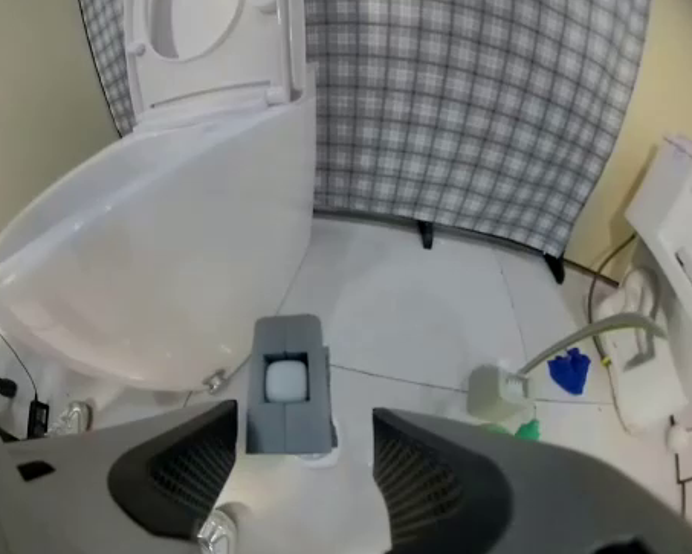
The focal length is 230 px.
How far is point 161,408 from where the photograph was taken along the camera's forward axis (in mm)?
352

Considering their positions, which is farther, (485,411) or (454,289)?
(454,289)

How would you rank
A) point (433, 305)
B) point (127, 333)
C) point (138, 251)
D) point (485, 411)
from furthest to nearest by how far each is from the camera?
1. point (433, 305)
2. point (485, 411)
3. point (127, 333)
4. point (138, 251)

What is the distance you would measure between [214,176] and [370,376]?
461mm

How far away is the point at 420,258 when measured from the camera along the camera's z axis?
0.746m

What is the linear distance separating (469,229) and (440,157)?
1.009 feet

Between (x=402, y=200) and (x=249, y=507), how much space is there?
2.952 ft

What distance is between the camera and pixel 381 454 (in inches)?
3.30

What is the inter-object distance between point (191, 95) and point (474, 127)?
2.272ft

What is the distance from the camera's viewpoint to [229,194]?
0.253 metres

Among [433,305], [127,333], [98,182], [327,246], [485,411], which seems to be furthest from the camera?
[327,246]

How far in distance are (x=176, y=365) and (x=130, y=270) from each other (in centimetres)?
18.3

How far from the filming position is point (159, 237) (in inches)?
6.81

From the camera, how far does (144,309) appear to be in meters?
0.184

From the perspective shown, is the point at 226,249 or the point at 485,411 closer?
the point at 226,249

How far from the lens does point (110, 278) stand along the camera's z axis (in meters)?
0.137

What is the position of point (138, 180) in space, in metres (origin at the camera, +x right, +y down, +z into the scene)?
(-0.175, -0.090, 0.145)

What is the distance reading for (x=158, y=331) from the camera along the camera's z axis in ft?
0.697

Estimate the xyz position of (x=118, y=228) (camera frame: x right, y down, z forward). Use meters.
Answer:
(-0.180, -0.045, 0.131)

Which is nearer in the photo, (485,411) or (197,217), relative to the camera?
(197,217)

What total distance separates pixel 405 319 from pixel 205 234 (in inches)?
19.53

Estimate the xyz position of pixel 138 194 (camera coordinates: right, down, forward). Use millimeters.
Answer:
(-166, -73, 139)

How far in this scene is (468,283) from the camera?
695 mm
